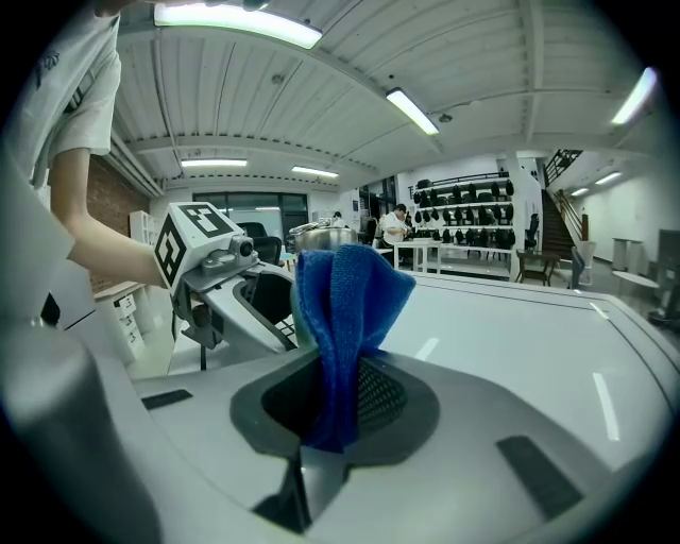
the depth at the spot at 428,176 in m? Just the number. 5.84
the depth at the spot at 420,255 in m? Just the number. 3.48
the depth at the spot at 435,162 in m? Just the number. 3.00
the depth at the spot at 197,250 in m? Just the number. 0.11
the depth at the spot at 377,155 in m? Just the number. 3.31
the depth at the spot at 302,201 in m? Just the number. 4.99
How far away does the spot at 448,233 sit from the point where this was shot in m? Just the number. 2.76
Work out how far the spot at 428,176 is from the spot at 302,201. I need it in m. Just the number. 5.42
